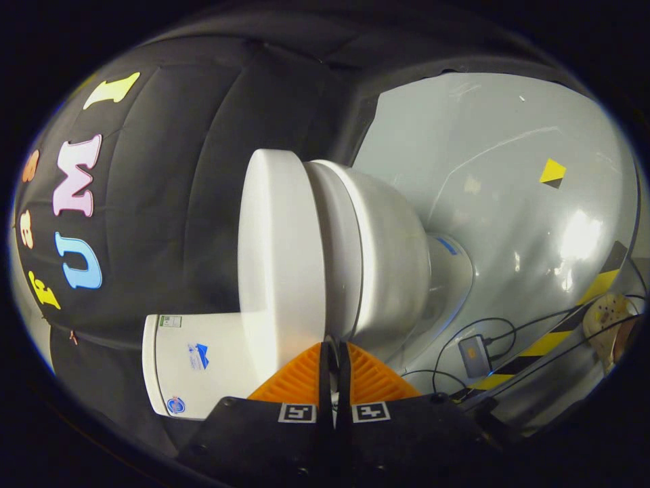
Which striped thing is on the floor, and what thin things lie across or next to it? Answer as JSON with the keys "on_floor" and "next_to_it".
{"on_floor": "yellow and black striped tape", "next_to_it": "black cables"}
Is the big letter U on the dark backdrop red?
No, the big letter U is blue.
Would you say the spot at (474, 356) is behind pixel (189, 248), depth-wise, from the camera's view? True or false?
false
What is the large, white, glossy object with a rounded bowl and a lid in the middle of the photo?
It is a toilet.
i need the depth for pixel (203, 369)
Measure in cm. Round it.
The camera is 34 centimeters from pixel (203, 369).
